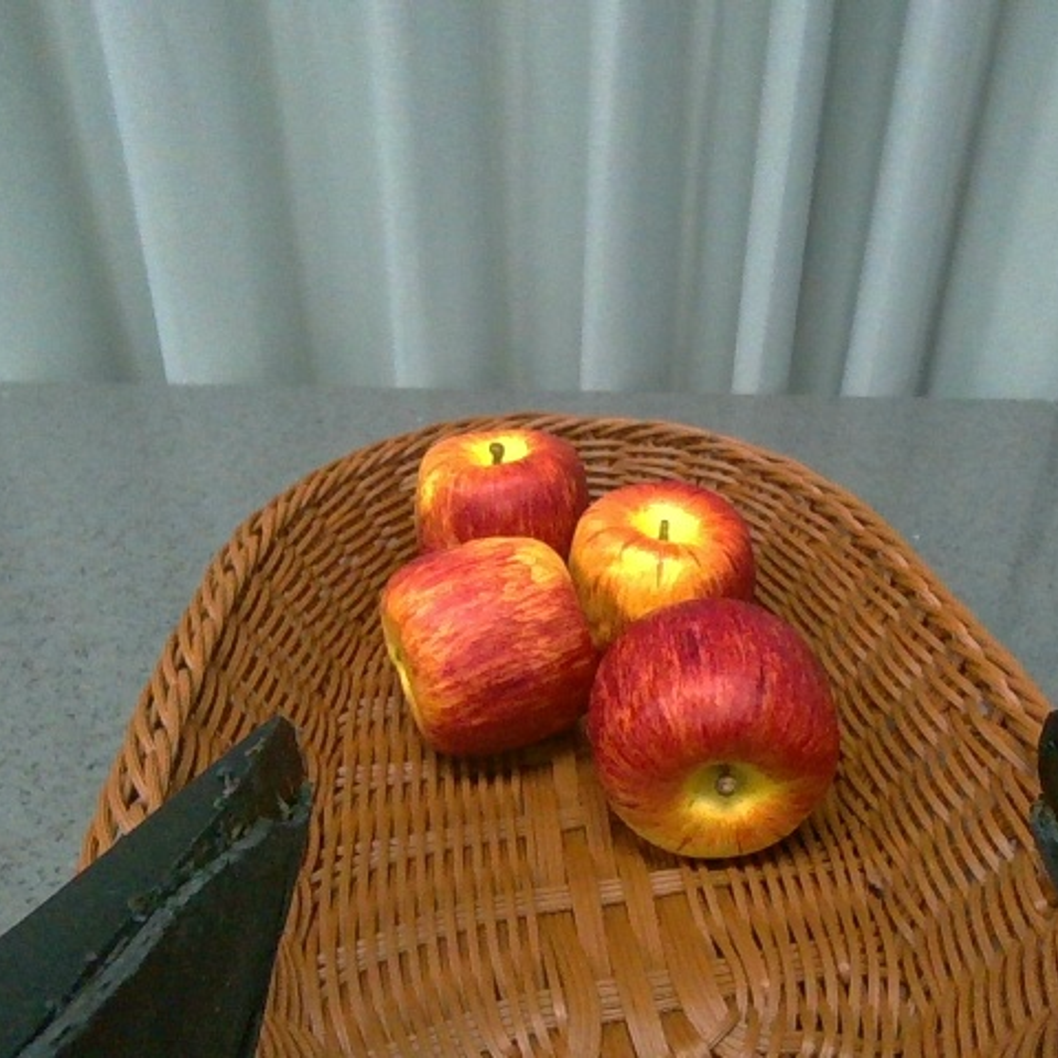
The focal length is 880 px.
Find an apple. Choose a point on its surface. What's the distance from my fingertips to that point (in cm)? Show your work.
Where the fingertips would meet: at (651, 727), depth ≈ 10.2 cm
Apple: at (710, 726), depth ≈ 22.2 cm
Ahead = object depth - fingertip depth = 22.2 - 10.2 = 12.0 cm
Right of the fingertips ≈ 2.6 cm
Down from the fingertips ≈ 2.5 cm
Distance = √(ahead² + right² + down²) = √(12.0² + 2.6² + 2.5²) = 12.5 cm
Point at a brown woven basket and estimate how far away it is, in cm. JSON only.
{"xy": [479, 913], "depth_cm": 24.2}
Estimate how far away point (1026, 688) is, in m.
0.24
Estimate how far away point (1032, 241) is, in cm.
58.1
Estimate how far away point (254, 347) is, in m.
0.63
